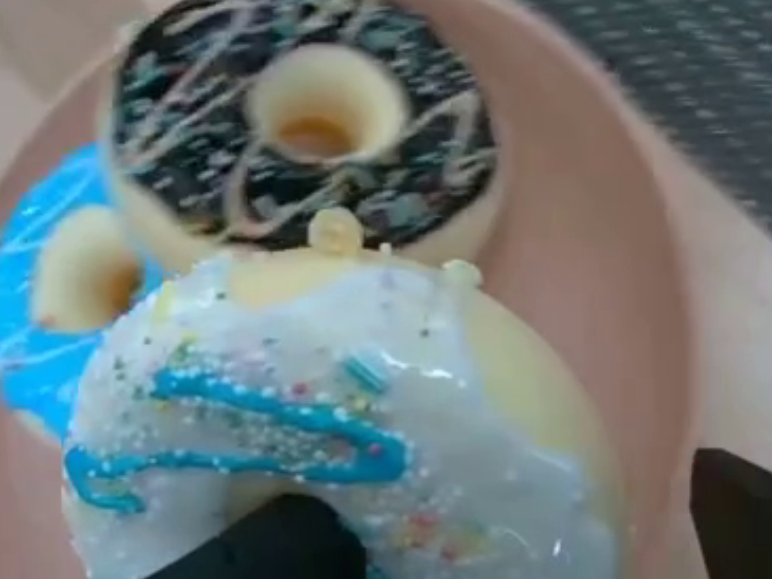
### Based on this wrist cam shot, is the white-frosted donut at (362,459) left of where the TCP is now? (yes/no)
Yes

